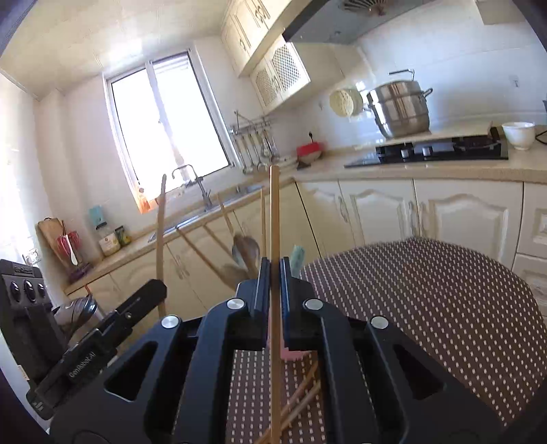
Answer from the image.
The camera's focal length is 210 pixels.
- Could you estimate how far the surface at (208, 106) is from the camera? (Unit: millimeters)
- The camera is 1695 mm from the surface at (208, 106).
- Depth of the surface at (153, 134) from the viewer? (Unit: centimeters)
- 154.5 cm from the camera.
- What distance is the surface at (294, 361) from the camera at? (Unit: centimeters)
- I'd estimate 24.5 cm.
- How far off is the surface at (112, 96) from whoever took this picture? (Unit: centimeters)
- Somewhere near 130.8 cm.
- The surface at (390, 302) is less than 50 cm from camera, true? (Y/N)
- Y
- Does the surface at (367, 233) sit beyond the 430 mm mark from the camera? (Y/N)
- Y
